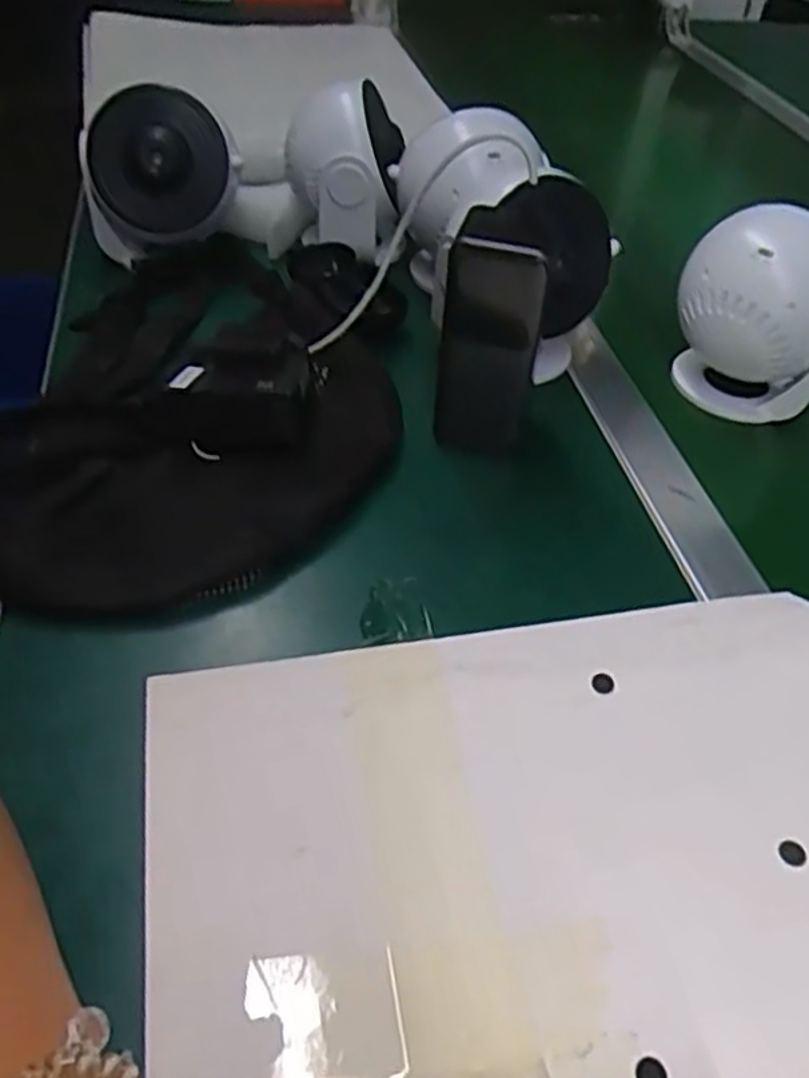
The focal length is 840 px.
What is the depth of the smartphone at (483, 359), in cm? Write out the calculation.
Edges: (500, 242), (478, 452)
True size across the line of sight ≈ 11.9 cm
Apparent size = √((500 - 478)² + (452 - 242)²) = 211 px
Depth = focal length × true size / apparent size = 840 × 11.9 / 211 = 47.4 cm
